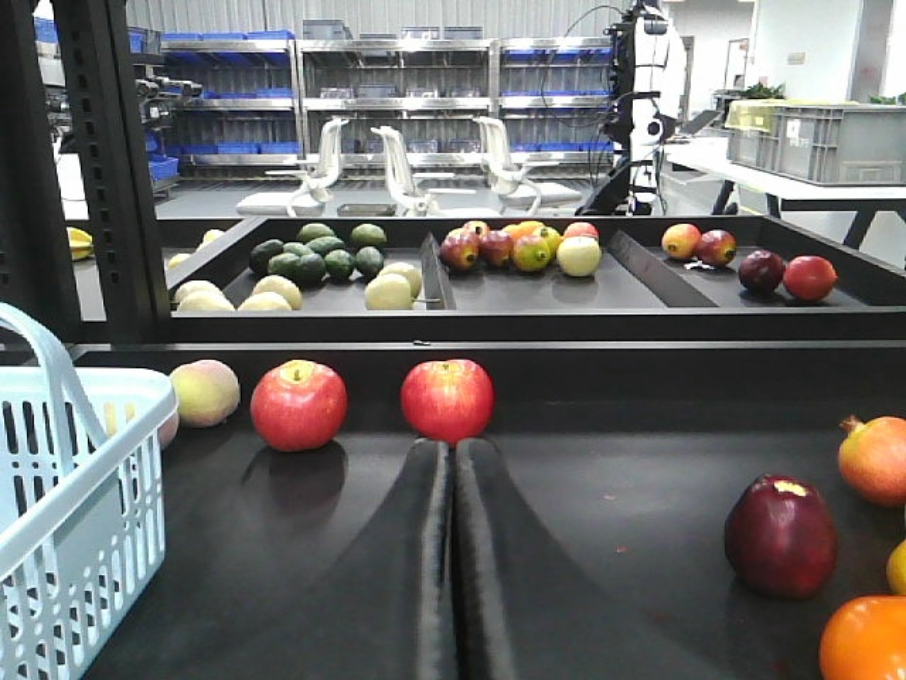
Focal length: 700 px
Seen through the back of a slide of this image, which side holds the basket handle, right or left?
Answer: Right
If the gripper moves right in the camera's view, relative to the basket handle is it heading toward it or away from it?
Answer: Away from it
